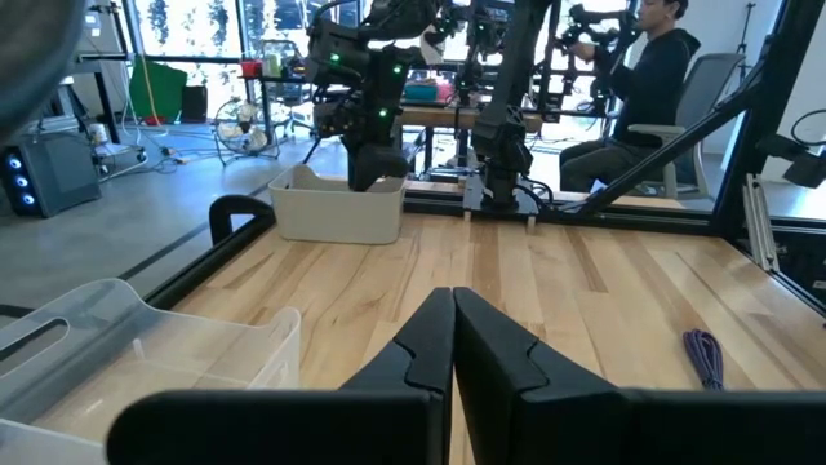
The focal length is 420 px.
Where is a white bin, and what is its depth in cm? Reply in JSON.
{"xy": [325, 213], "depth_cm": 60.2}
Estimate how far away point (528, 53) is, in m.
0.653
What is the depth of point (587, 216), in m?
0.698
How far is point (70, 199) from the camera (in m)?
2.805
